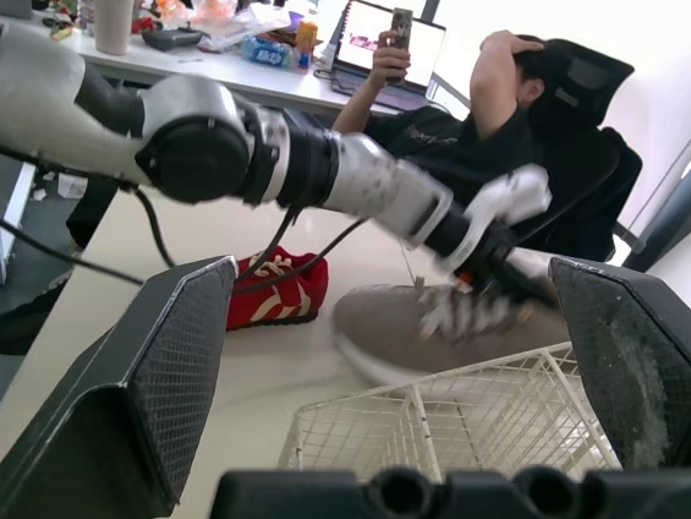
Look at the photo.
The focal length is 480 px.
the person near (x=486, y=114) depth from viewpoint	91cm
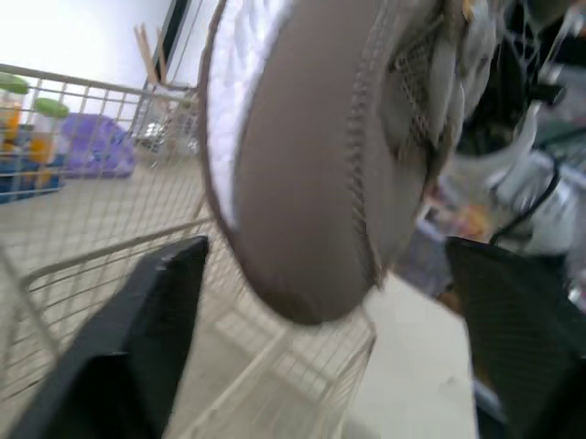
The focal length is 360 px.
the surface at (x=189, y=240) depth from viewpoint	10cm
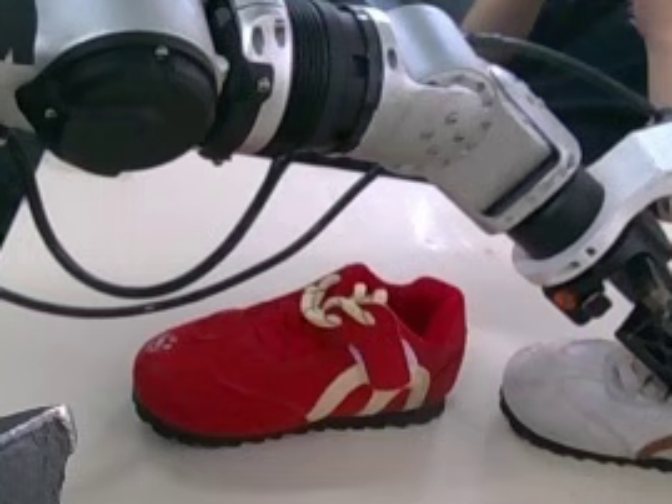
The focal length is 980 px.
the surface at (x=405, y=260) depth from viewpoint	60cm
